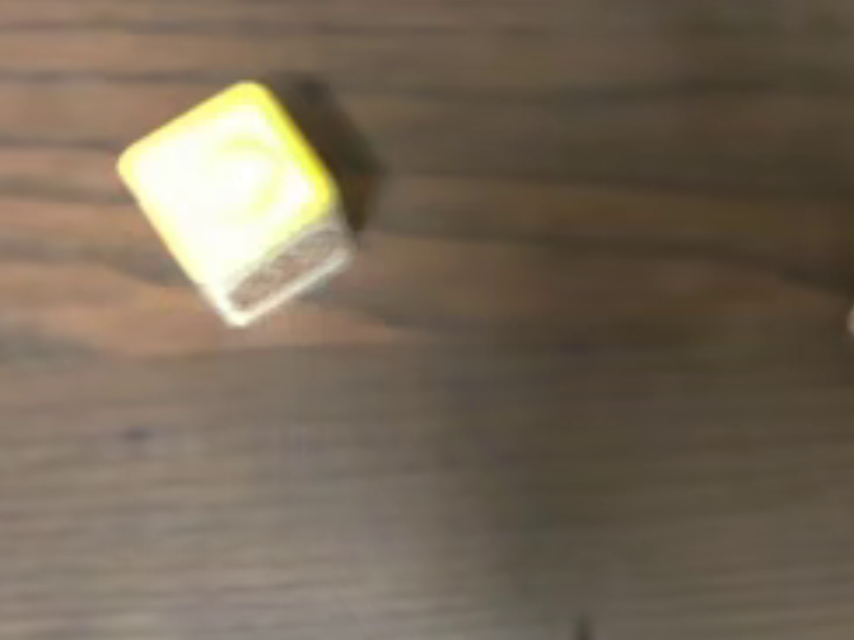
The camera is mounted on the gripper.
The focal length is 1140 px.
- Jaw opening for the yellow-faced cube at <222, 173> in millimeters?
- 32 millimeters.
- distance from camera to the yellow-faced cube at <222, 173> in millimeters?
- 207 millimeters.
